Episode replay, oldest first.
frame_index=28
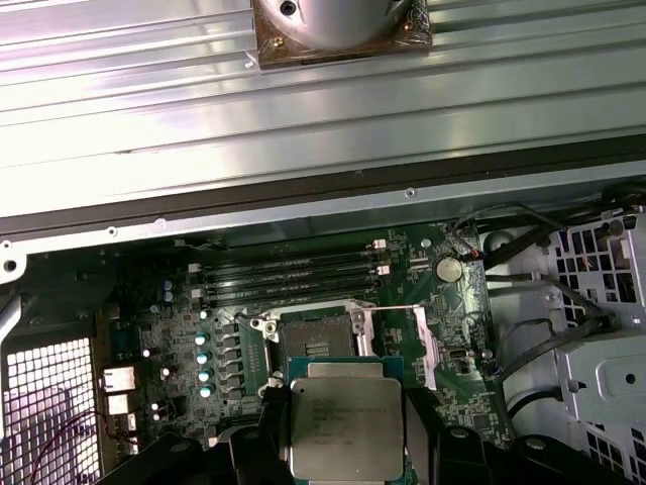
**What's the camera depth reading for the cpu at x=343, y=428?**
The depth of the cpu at x=343, y=428 is 15.1 cm.

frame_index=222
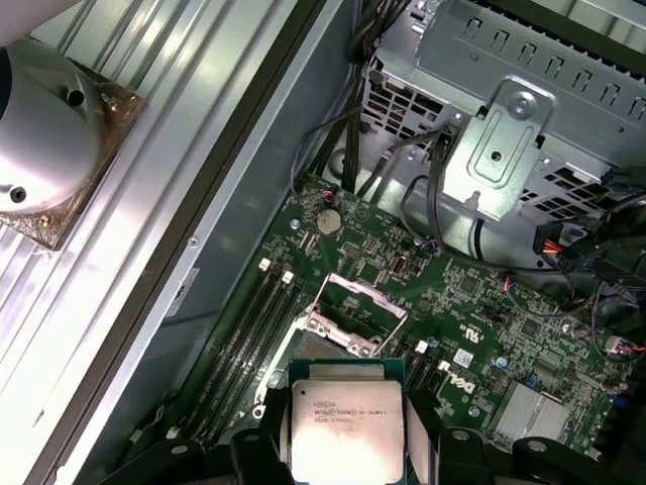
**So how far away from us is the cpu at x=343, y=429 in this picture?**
The estimated depth of the cpu at x=343, y=429 from the camera is 14.7 cm.

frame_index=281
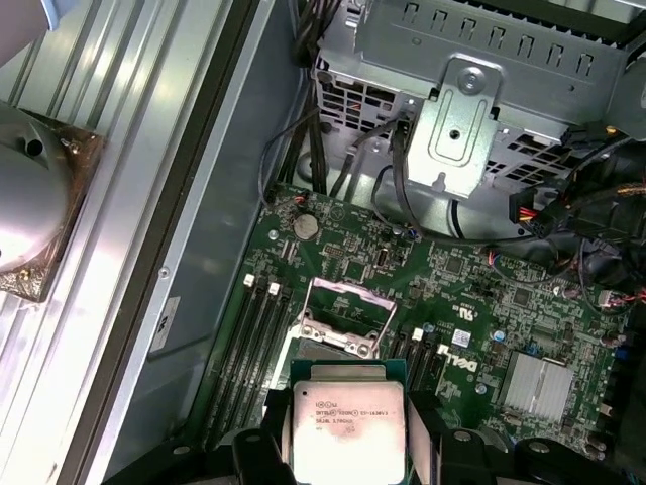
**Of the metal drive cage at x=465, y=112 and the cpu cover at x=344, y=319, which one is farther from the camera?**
Of the cpu cover at x=344, y=319 and the metal drive cage at x=465, y=112, the one sitting further away is the cpu cover.

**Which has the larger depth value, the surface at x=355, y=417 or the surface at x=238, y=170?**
Of the surface at x=355, y=417 and the surface at x=238, y=170, the more remote from the camera is the surface at x=238, y=170.

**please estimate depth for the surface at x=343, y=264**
The depth of the surface at x=343, y=264 is 32.4 cm.

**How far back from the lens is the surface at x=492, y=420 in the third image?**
The depth at the surface at x=492, y=420 in the third image is 30.9 cm.

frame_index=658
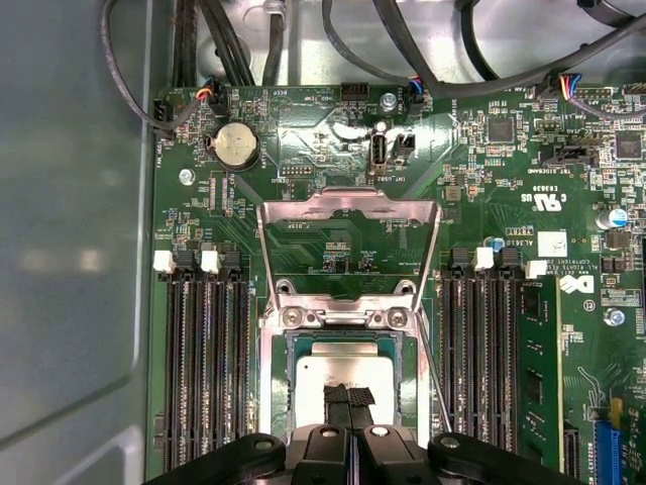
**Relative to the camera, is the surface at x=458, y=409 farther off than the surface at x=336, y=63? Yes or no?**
No

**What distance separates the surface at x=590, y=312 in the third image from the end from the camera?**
The estimated depth of the surface at x=590, y=312 in the third image from the end from the camera is 30.8 cm.

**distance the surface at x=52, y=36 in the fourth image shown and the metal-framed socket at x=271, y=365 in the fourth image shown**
Measured point to point, the surface at x=52, y=36 in the fourth image shown and the metal-framed socket at x=271, y=365 in the fourth image shown are 14.6 cm apart.

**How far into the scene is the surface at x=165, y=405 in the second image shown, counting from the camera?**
The surface at x=165, y=405 in the second image shown lies at roughly 30.8 cm from the camera.

